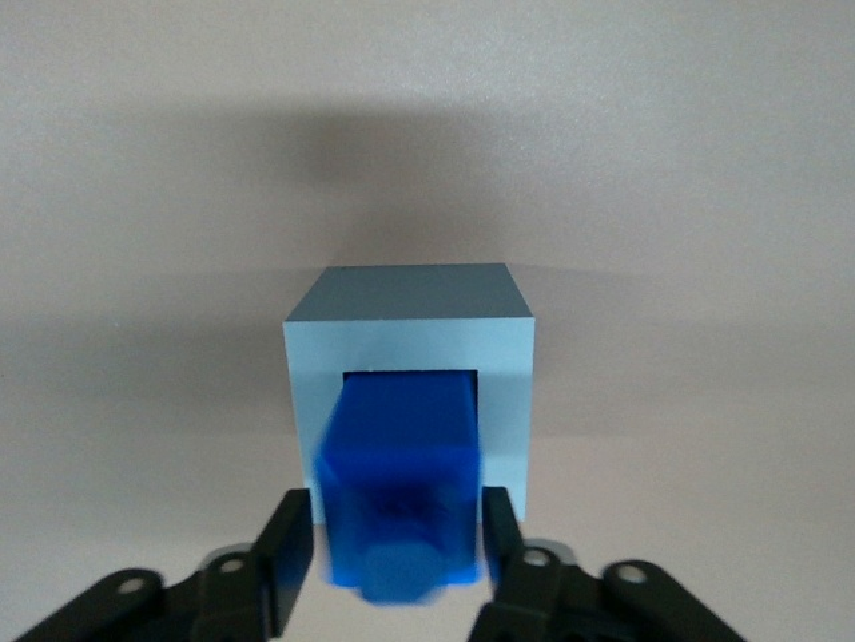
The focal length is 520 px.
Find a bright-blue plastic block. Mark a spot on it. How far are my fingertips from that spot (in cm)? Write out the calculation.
Where the fingertips would meet: at (401, 498), depth ≈ 15.5 cm
Bright-blue plastic block: at (398, 458), depth ≈ 13.9 cm
Ahead = object depth - fingertip depth = 13.9 - 15.5 = -1.6 cm
Right of the fingertips ≈ 0.0 cm
Down from the fingertips ≈ -1.7 cm
Distance = √(ahead² + right² + down²) = √((-1.6)² + 0.0² + (-1.7)²) = 2.3 cm
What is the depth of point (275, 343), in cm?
27.3
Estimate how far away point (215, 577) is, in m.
0.100
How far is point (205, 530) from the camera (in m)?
0.313
